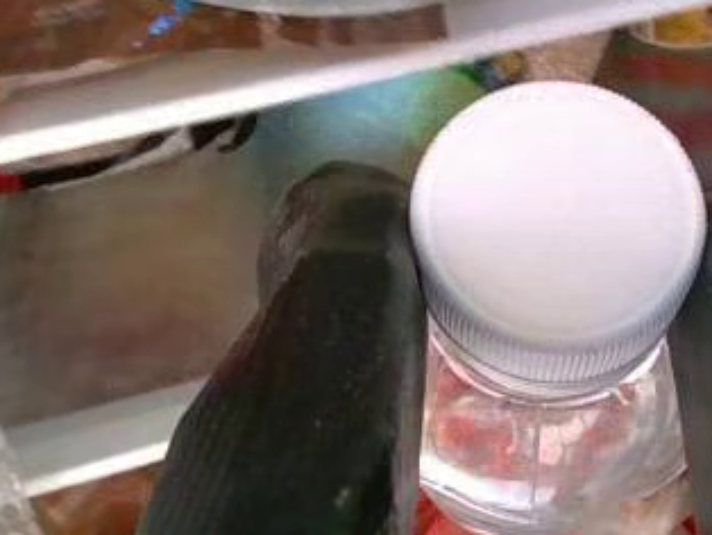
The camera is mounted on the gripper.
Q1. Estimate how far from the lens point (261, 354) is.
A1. That's 7.0 centimeters.

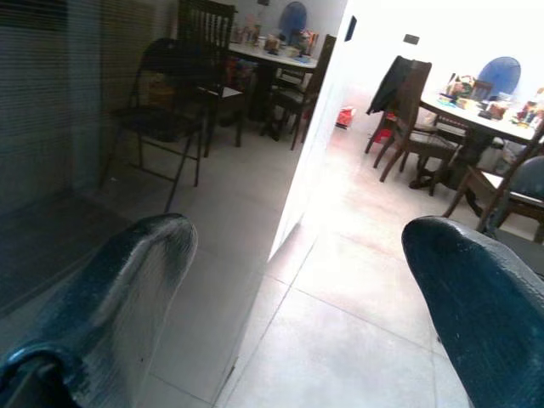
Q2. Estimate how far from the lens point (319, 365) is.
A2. That's 104.1 centimeters.

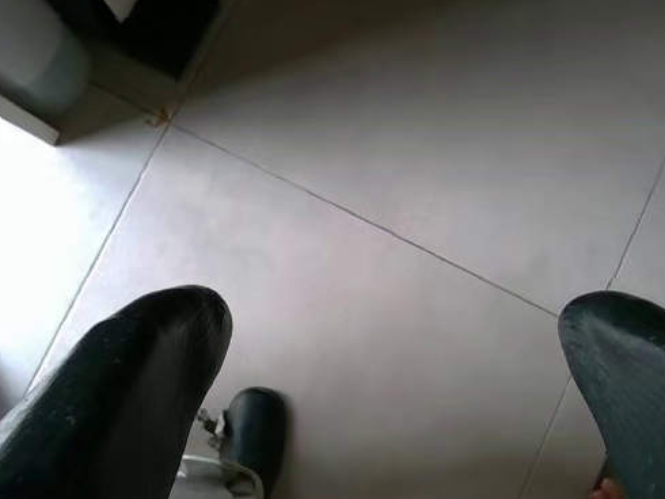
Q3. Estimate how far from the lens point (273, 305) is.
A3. That's 64.3 centimeters.

